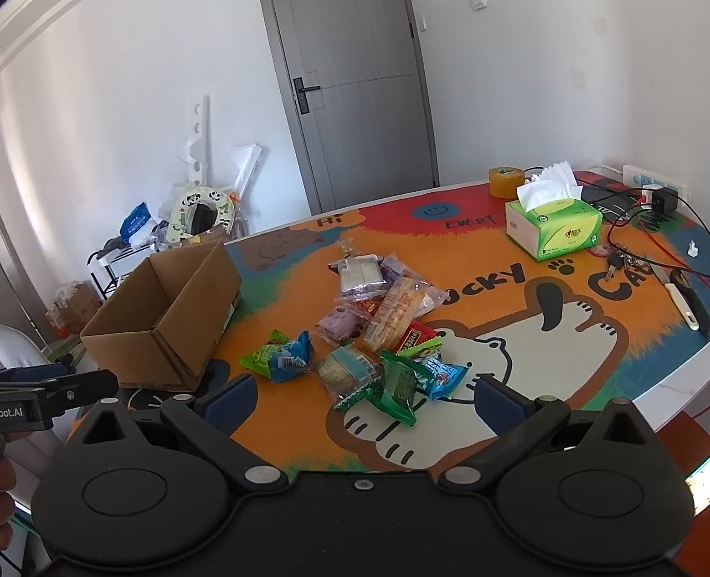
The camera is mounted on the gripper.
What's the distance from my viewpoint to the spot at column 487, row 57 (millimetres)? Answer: 1064
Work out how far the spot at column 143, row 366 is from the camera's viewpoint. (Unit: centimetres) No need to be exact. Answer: 33
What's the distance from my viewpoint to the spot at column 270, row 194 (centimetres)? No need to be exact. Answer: 203
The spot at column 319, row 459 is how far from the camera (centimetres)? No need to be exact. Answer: 27
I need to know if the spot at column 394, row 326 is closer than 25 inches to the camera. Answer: yes
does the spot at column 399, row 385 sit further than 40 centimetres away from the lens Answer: no
